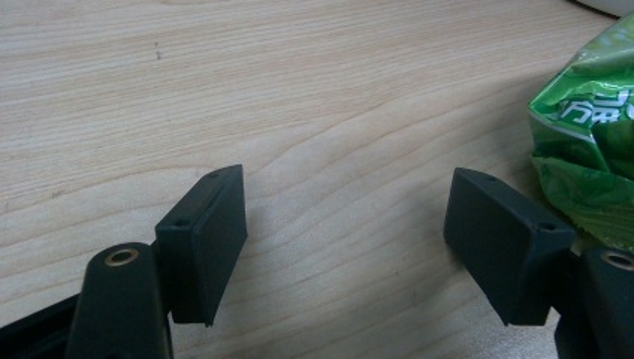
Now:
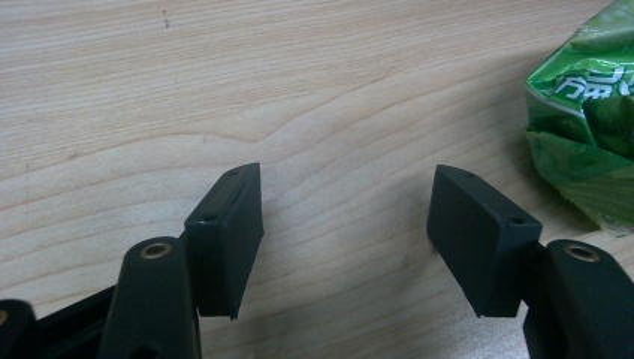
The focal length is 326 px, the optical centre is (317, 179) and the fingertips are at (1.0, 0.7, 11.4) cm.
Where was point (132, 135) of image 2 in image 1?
[120, 170]
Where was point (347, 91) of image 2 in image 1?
[344, 120]
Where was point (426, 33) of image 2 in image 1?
[422, 59]
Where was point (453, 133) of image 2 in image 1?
[455, 160]
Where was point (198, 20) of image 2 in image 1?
[190, 51]
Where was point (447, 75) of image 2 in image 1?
[445, 101]
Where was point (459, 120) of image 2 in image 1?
[460, 146]
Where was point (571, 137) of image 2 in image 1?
[581, 163]
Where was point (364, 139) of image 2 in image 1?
[363, 168]
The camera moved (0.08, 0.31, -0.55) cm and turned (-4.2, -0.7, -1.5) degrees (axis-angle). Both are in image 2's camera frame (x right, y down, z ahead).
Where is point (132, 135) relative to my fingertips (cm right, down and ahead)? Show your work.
Same point in image 1: (120, 170)
Lens distortion: small
Without the rotation = (120, 170) rotated by (4.2, 0.7, 1.5) degrees = (125, 141)
Shift in x = 125 − 132 = -7 px, too small to triangulate
Depth ≈ 12.3 cm
Right of the camera = (x − centre x) × depth / focal length = (132 − 317) × 12.3 / 326 = -7.0 cm
Down from the camera = (y − centre y) × depth / focal length = (135 − 179) × 12.3 / 326 = -1.7 cm
Offset = (right, down, depth) − fingertips = (-7.0, -1.7, 12.3) − (1.0, 0.7, 11.4) = (-8.0, -2.4, 0.9) cm
Between the fingers? no
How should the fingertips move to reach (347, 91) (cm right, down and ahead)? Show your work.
Same point in image 1: (344, 120)
Lens distortion: small
Without the rotation = (344, 120) rotated by (4.2, 0.7, 1.5) degrees = (350, 96)
Shift in y = 96 − 91 = 5 px, too small to triangulate
Depth ≈ 13.1 cm
Right of the camera = (x − centre x) × depth / focal length = (347 − 317) × 13.1 / 326 = 1.2 cm
Down from the camera = (y − centre y) × depth / focal length = (91 − 179) × 13.1 / 326 = -3.5 cm
Offset = (right, down, depth) − fingertips = (1.2, -3.5, 13.1) − (1.0, 0.7, 11.4) = (0.2, -4.2, 1.7) cm
Between the fingers? no
